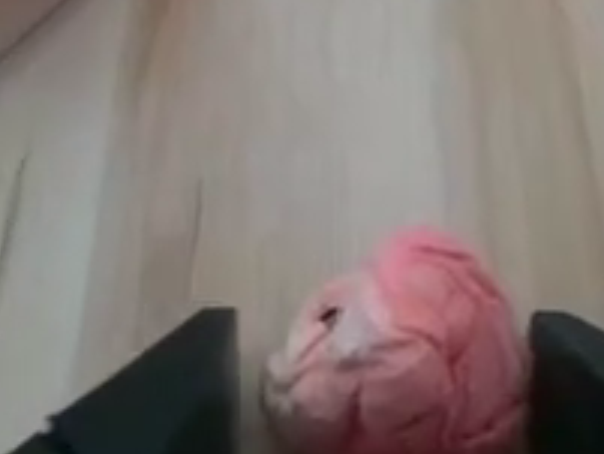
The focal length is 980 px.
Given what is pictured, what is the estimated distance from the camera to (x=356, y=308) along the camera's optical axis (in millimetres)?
99

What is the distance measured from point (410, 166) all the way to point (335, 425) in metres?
0.04

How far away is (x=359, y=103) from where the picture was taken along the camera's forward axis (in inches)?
5.34

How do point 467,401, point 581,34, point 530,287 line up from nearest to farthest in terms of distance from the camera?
point 467,401 < point 530,287 < point 581,34

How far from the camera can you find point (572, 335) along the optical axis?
9.9 centimetres

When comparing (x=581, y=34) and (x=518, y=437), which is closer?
(x=518, y=437)

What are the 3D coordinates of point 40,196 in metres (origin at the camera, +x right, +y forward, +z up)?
(-0.034, 0.127, 0.004)

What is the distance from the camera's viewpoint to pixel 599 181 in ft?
0.42

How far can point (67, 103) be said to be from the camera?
13.5cm

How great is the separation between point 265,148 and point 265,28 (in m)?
0.02

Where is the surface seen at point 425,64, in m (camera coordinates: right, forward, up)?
(0.018, 0.139, 0.023)

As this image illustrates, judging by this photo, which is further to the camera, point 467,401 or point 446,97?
point 446,97

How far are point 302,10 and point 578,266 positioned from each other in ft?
0.18

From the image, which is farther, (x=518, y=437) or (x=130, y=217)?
(x=130, y=217)

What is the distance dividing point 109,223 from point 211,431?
4.6cm

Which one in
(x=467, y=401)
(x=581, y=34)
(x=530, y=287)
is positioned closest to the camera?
(x=467, y=401)

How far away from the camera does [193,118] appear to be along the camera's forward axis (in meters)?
0.13

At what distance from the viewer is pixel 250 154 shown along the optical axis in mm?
131

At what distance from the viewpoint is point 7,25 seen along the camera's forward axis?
140mm

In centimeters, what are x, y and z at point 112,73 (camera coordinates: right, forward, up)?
(-2.7, 13.8, 2.2)

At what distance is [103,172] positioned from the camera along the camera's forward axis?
0.425 feet

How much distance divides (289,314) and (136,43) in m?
0.05

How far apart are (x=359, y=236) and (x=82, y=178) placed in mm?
37
